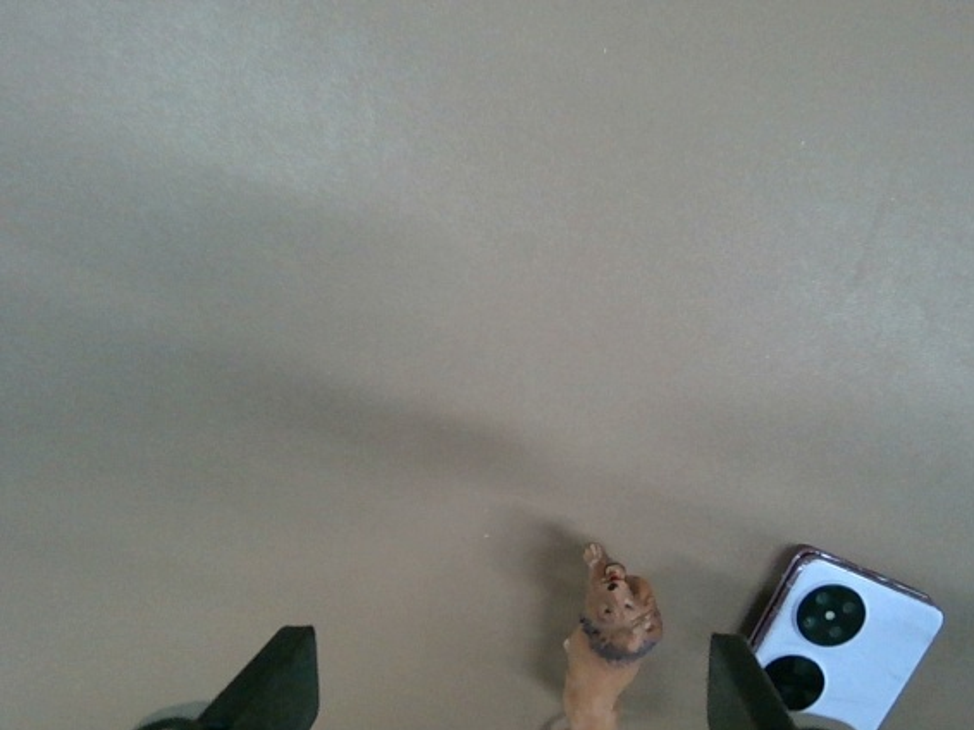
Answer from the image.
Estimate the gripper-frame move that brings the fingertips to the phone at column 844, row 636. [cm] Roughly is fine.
right: 14 cm, down: 5 cm, forward: 14 cm

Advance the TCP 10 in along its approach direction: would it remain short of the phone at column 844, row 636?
no

